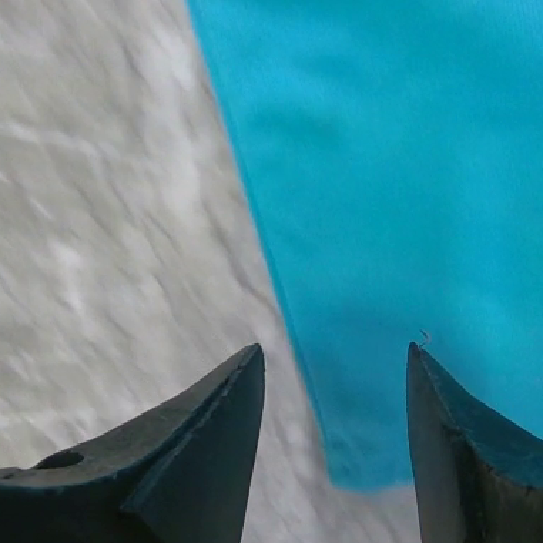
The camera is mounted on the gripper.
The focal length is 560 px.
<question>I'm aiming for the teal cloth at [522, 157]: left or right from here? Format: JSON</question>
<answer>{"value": "right"}</answer>
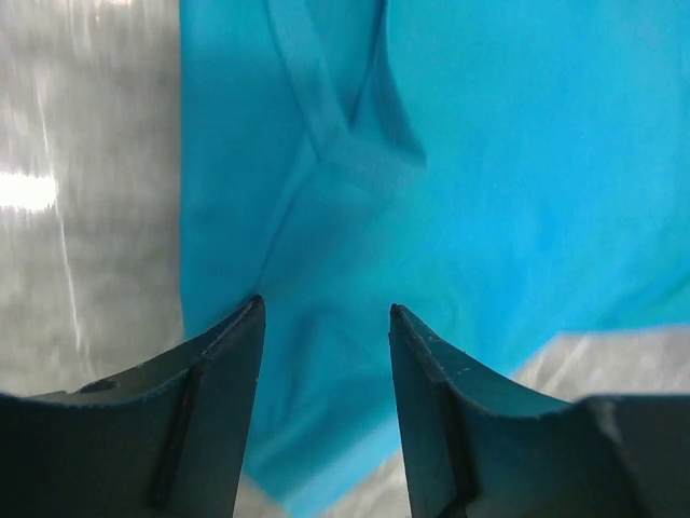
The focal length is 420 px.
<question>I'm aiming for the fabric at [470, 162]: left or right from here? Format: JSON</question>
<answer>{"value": "right"}</answer>
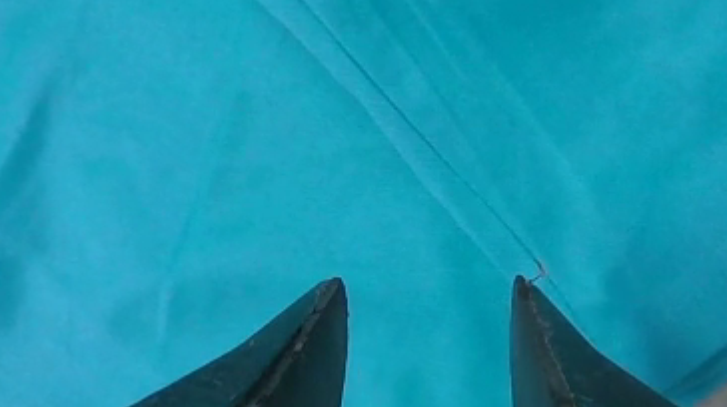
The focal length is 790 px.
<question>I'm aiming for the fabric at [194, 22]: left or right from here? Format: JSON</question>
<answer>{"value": "left"}</answer>
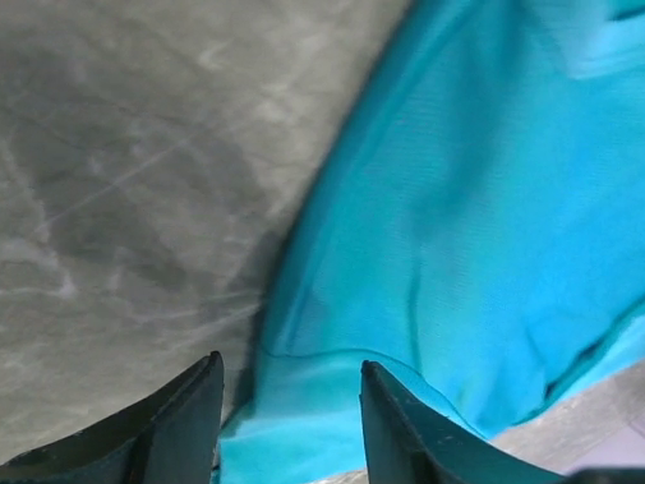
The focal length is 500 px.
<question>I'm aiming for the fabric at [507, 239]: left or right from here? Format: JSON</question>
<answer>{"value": "right"}</answer>
